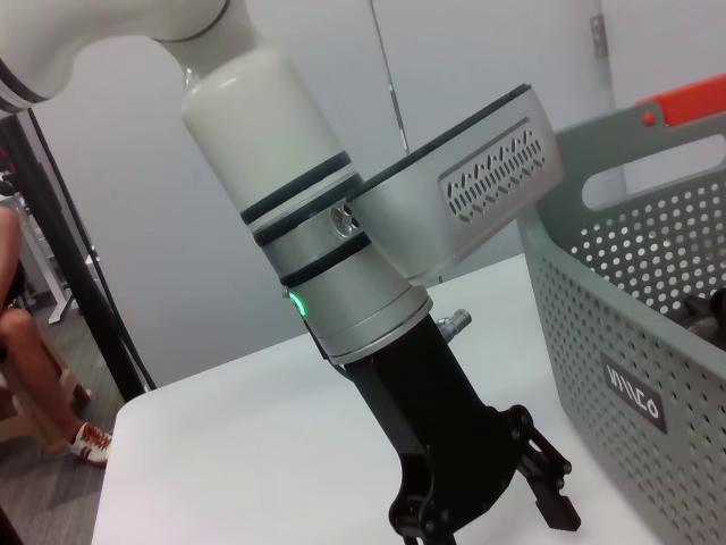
[request] closest to cam between the spot at pixel 601,459 and the spot at pixel 381,294? Tell me briefly.
[reply] The spot at pixel 381,294 is closest.
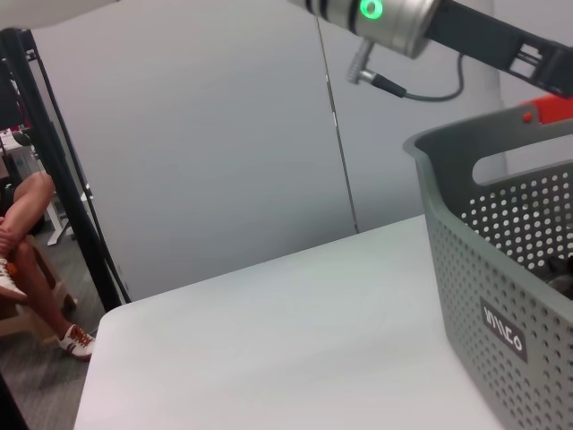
[request] closest to cam between the spot at pixel 166,314 and the spot at pixel 315,141? Tell me briefly.
[reply] The spot at pixel 166,314 is closest.
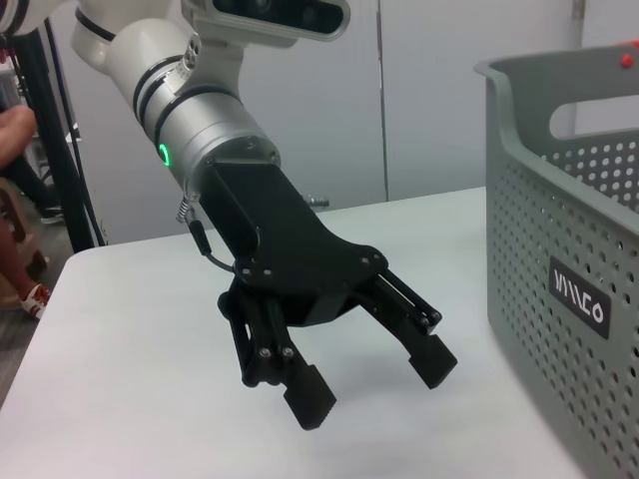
[request] closest to cam between the spot at pixel 602,239 and the spot at pixel 615,168? Tell me briefly.
[reply] The spot at pixel 602,239 is closest.
